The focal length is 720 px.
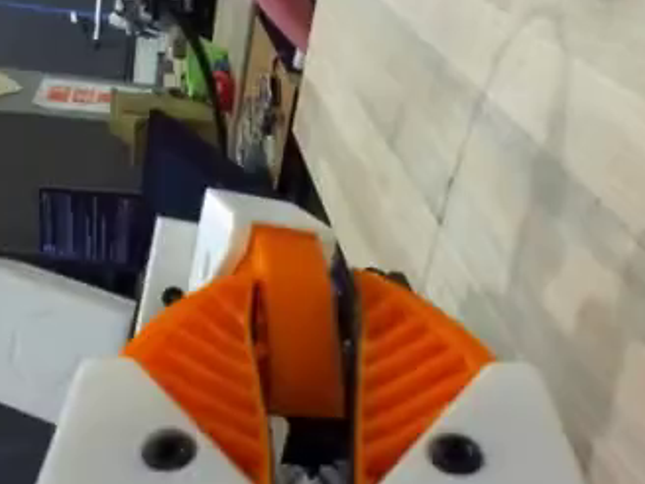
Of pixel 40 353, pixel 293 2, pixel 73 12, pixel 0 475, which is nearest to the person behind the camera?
pixel 40 353

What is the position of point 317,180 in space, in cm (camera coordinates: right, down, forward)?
(-0.5, -6.1, 70.9)

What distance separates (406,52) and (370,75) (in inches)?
2.62

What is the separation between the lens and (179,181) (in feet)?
2.72

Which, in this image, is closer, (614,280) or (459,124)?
(614,280)

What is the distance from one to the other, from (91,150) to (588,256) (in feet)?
5.70

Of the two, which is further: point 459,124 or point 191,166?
point 191,166

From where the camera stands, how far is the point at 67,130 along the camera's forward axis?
1859 millimetres

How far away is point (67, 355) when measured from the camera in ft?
0.97

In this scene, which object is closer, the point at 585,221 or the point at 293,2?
the point at 585,221

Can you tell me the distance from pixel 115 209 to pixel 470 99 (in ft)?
3.27

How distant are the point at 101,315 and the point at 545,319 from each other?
0.20 m

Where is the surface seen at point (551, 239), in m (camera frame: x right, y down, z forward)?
(0.109, -0.001, 0.346)

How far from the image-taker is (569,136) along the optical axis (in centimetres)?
33.8

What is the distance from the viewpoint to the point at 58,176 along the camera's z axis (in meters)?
1.86

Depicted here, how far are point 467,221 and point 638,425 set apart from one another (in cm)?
16.8

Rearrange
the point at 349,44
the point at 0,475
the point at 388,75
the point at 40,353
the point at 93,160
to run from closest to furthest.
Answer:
the point at 40,353 → the point at 388,75 → the point at 349,44 → the point at 0,475 → the point at 93,160

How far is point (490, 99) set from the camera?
0.41 meters

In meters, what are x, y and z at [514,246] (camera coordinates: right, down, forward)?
(0.099, 0.003, 0.375)

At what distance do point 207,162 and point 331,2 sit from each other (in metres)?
0.20

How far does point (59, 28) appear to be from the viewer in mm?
2311

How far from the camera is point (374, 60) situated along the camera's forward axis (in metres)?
0.59

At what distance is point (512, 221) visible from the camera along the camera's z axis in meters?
0.38
